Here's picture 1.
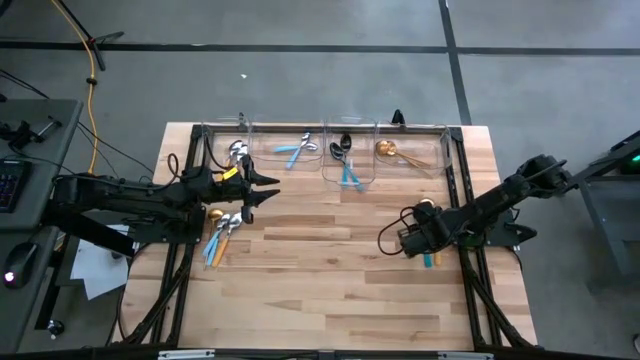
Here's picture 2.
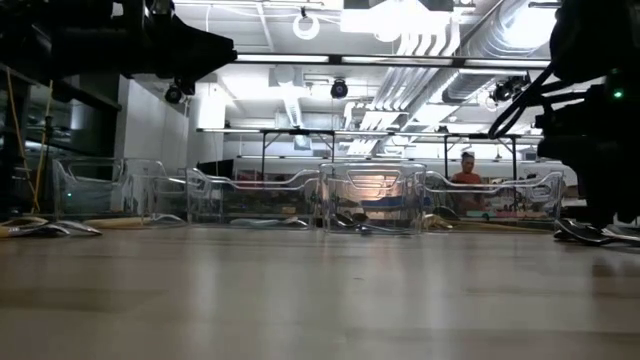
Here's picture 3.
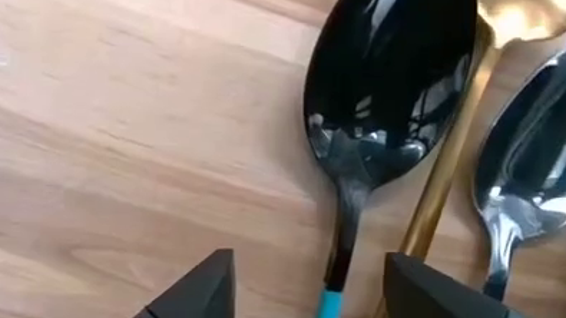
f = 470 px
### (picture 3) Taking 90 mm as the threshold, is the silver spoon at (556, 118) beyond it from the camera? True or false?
true

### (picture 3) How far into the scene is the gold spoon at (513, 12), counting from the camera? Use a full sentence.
The z-distance from the camera to the gold spoon at (513, 12) is 132 mm.

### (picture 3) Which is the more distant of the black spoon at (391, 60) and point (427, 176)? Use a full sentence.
When the black spoon at (391, 60) and point (427, 176) are compared by camera distance, the farther is point (427, 176).

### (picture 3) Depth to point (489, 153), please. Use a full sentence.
Point (489, 153) appears at a camera distance of 133 mm.

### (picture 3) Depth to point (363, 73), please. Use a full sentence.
The depth of point (363, 73) is 117 mm.

